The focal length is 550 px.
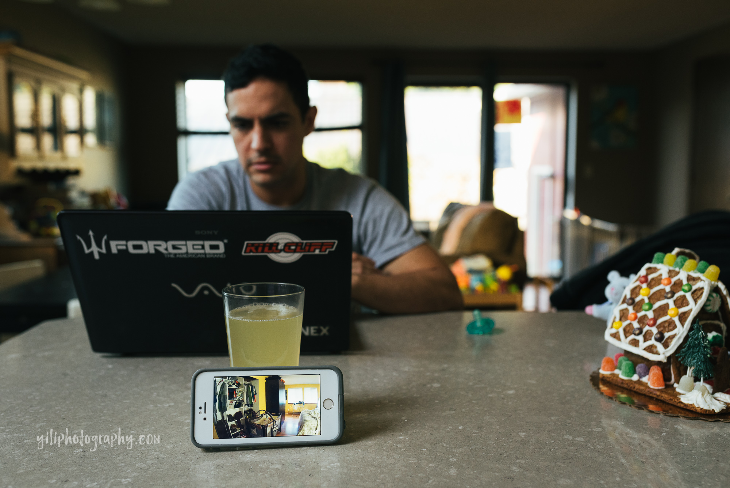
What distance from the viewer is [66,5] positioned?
4.08 m

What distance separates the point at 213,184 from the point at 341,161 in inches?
175

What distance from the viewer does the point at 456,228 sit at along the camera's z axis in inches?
153

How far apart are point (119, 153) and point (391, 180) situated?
264cm

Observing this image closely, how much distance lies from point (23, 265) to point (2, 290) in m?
0.45

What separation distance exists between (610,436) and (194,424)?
0.39m

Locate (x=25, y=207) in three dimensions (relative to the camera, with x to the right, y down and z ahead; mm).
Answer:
(-2102, -224, 3410)

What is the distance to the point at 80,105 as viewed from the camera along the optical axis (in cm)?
427

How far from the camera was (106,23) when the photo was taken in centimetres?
463

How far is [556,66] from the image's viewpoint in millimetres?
5676

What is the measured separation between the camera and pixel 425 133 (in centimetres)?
580

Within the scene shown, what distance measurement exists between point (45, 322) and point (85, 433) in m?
0.56

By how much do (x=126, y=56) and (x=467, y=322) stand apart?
5.43m

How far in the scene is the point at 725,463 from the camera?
48 centimetres

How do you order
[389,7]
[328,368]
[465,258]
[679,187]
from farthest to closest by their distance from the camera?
[679,187], [389,7], [465,258], [328,368]

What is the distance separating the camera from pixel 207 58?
5504mm

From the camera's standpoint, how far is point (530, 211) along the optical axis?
6.10 meters

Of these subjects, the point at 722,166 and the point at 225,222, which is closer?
the point at 225,222

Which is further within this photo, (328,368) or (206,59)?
(206,59)

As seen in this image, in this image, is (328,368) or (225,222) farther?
(225,222)

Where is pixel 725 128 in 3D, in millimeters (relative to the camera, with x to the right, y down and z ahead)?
(3135, -1004, 4797)

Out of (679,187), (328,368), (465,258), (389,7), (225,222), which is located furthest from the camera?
(679,187)

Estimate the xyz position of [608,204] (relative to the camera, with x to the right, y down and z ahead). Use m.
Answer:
(2.61, -0.42, 5.90)
